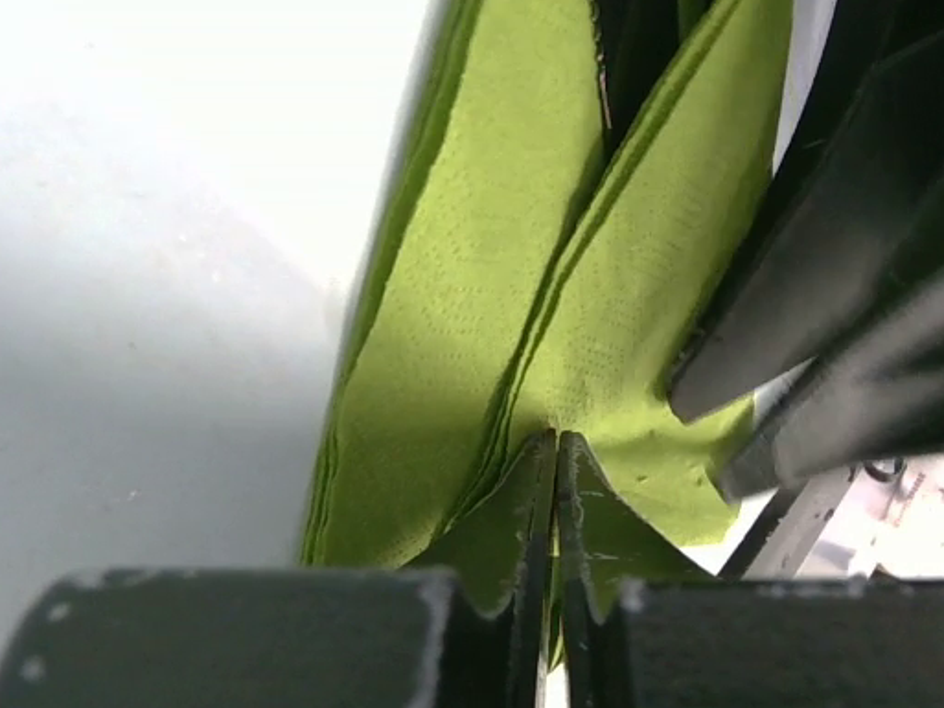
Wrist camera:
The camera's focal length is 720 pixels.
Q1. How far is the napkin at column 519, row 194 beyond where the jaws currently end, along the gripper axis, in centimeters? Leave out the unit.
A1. 1.2

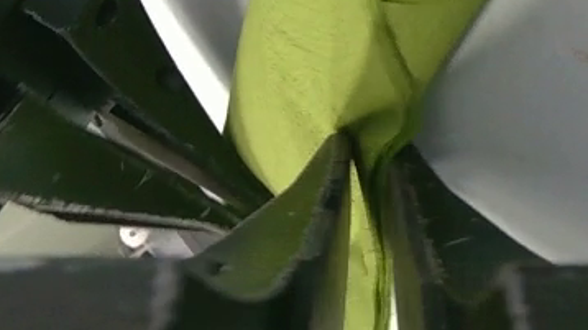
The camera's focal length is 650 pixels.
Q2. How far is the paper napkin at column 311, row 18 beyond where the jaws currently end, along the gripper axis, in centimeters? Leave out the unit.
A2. 0.8

